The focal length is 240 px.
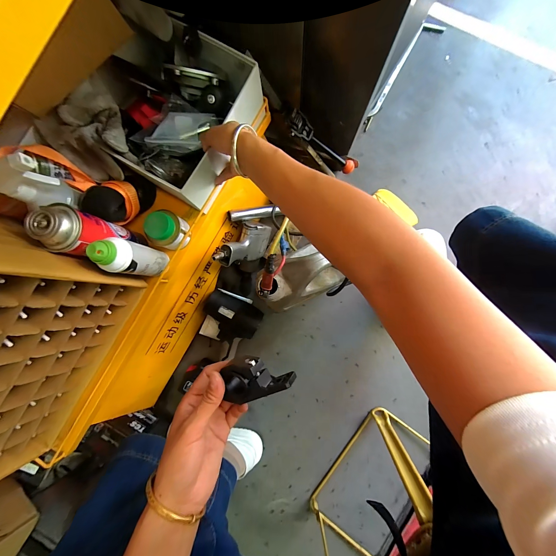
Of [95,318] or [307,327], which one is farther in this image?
[307,327]

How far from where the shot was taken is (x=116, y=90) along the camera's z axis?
404 millimetres

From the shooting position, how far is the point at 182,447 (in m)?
0.211

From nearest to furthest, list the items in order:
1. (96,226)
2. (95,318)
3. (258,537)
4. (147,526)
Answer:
(147,526)
(96,226)
(95,318)
(258,537)

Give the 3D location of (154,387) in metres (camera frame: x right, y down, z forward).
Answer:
(-0.351, 0.310, 0.676)

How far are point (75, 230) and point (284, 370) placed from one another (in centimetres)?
58.3

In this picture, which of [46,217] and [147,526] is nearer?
[147,526]

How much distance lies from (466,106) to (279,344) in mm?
893

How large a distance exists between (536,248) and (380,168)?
51.7 cm

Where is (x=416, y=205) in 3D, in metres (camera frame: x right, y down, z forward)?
(0.407, -0.213, 0.699)

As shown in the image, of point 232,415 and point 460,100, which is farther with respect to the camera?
point 460,100

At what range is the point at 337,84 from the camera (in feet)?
1.735

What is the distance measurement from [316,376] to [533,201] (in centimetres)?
79.8

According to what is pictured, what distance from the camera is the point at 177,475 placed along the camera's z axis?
0.204 metres

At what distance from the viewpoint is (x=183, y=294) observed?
59.1cm

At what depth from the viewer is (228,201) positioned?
0.571m

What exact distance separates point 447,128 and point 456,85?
0.143 meters

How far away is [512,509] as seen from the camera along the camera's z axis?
3.84 inches

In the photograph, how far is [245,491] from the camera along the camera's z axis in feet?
2.255

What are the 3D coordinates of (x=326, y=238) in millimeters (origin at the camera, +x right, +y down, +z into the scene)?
(47, -39, 230)

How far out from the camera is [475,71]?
2.322 ft

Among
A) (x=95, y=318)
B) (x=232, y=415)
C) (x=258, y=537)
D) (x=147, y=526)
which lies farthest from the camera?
(x=258, y=537)

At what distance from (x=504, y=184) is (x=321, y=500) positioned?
1.037 m
